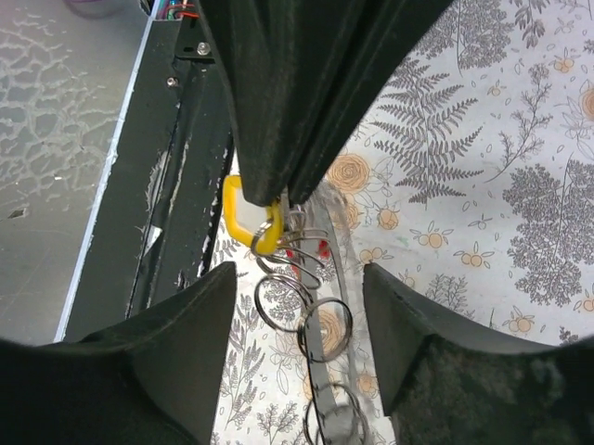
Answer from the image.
farther from viewpoint the spot at pixel (x=396, y=405) vs the spot at pixel (x=522, y=211) ... The spot at pixel (x=522, y=211)
farther from lens, the spot at pixel (x=68, y=327) or the spot at pixel (x=572, y=316) ... The spot at pixel (x=68, y=327)
relative depth the spot at pixel (x=177, y=63) wrt the spot at pixel (x=395, y=284) ... 27.5 cm
Distance (the spot at pixel (x=396, y=405), the spot at pixel (x=177, y=63)) ... 40.3 cm
the spot at pixel (x=146, y=36) z distance from camera ... 41.0 cm
